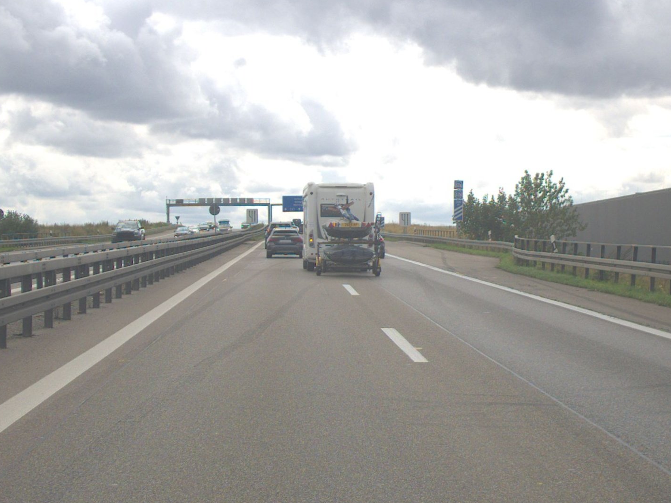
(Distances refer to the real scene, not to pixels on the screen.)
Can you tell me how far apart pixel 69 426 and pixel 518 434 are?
3366 millimetres

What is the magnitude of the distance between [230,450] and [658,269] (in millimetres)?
28564

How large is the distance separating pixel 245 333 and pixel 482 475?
1273 cm

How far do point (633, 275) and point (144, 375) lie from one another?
27.3 metres

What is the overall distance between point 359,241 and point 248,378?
32.5 m

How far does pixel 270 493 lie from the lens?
922 centimetres

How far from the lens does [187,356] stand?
18.4m

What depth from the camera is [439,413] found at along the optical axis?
43.1 feet

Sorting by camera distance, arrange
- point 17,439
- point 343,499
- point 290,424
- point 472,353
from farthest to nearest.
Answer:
1. point 472,353
2. point 290,424
3. point 17,439
4. point 343,499

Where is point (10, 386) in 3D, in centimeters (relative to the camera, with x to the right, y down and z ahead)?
(-303, 125, 1506)

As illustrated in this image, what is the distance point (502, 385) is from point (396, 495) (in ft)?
21.7

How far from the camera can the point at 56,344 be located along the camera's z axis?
20221 millimetres

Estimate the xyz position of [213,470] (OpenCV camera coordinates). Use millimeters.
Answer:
(-760, 1355, 10063)

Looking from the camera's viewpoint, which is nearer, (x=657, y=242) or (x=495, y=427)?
(x=495, y=427)

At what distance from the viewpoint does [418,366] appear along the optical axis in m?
17.5

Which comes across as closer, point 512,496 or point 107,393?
point 512,496

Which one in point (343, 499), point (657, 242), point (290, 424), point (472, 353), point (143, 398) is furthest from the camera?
point (657, 242)

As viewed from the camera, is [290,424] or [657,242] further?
[657,242]

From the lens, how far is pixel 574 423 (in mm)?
12751

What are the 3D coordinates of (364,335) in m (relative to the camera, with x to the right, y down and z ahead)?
(0.39, 1.15, 22.21)

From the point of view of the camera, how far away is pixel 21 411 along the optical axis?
13112mm

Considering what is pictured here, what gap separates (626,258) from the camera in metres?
42.2

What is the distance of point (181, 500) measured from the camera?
8966 millimetres
